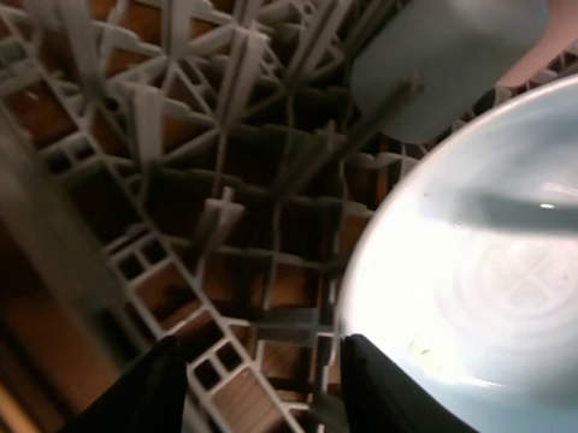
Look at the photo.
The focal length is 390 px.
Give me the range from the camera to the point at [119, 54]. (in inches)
8.8 in
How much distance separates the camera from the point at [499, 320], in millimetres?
121 mm
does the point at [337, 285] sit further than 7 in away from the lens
Yes
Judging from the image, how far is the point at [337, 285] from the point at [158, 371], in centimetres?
16.3 cm
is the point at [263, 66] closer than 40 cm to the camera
Yes
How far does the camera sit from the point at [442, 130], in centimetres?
24.9 cm
